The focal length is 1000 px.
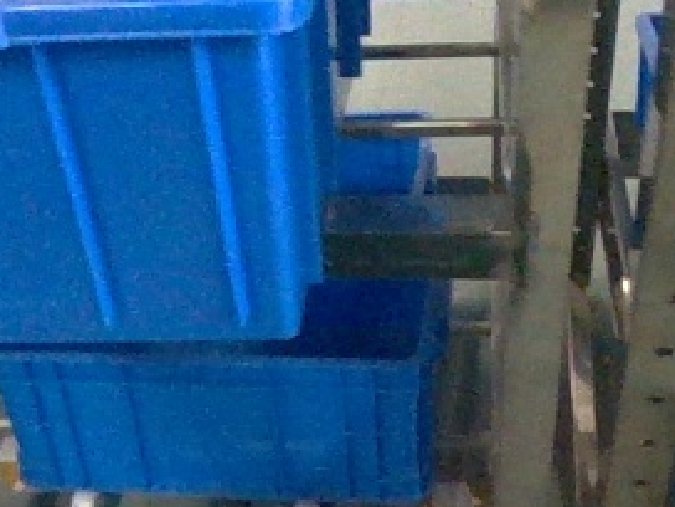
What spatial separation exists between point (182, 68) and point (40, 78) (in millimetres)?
57

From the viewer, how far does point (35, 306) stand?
0.484m

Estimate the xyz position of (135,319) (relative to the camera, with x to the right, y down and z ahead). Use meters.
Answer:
(-0.097, 0.032, 0.483)

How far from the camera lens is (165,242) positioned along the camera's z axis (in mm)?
459

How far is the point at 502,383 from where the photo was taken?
68.7 centimetres

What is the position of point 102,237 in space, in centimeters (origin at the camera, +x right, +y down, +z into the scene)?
(-10.6, -0.6, 46.0)

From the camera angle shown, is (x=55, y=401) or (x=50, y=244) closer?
(x=50, y=244)

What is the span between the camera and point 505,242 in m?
0.605

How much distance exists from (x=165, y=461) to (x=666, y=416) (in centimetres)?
48.0

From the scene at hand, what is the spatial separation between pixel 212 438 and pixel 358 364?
0.555 ft

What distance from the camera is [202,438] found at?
939 mm

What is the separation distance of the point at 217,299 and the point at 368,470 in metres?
0.500

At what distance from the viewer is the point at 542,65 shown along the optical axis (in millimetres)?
529

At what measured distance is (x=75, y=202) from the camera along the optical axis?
44.6cm

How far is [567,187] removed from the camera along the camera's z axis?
1.891 feet

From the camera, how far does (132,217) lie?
453 mm

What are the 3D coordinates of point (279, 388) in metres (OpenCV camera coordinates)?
(-0.052, 0.123, 0.898)

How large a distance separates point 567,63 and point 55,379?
1.932 feet

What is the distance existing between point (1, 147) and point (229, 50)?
110 millimetres
